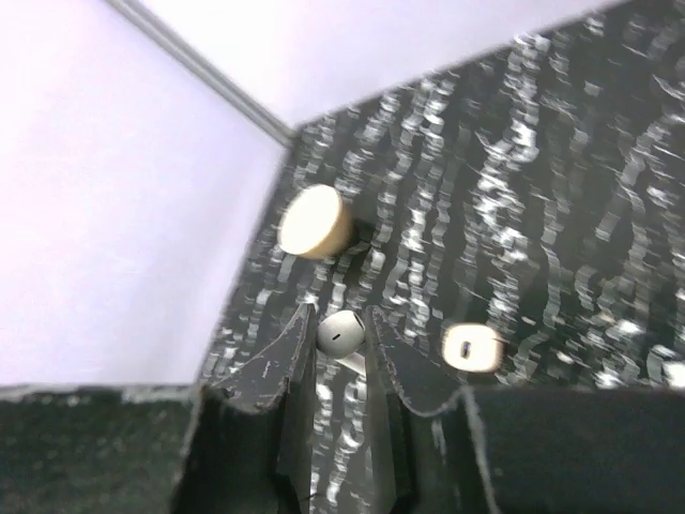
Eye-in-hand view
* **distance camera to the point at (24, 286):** 612 millimetres
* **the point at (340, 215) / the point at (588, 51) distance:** 364 millimetres
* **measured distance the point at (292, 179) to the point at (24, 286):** 478 millimetres
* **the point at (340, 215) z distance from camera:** 592 millimetres
